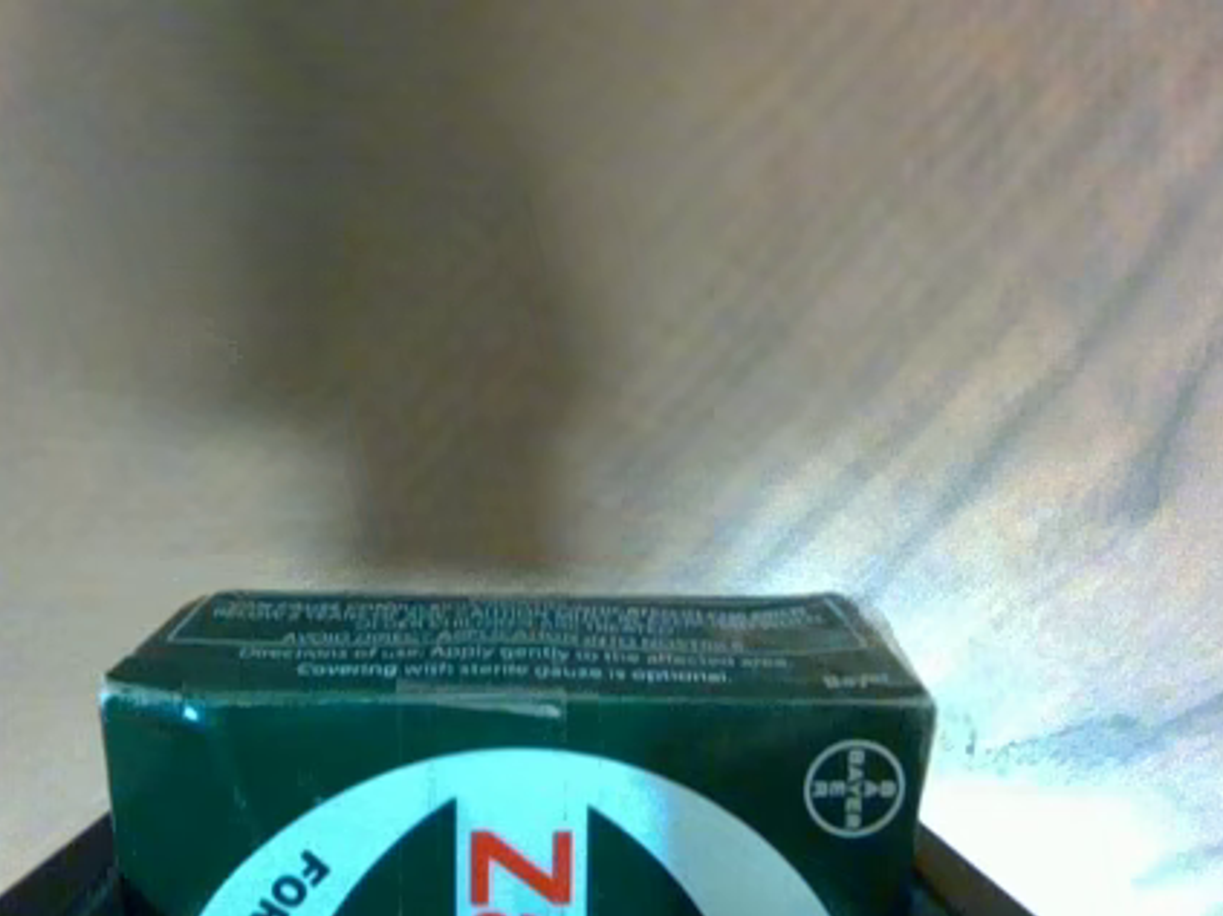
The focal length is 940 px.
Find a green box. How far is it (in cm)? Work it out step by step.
Position in the image: (507, 819)
Endpoints: (114, 816), (915, 816)
Span in pixels = 915 − 114 = 801 px
Real span ≈ 5.8 cm
Distance from the camera = focal length × real span / span in pixels = 940 × 5.8 / 801 = 6.8 cm
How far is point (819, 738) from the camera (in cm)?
6.5
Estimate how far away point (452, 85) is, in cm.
15.1
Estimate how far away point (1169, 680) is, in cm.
16.1
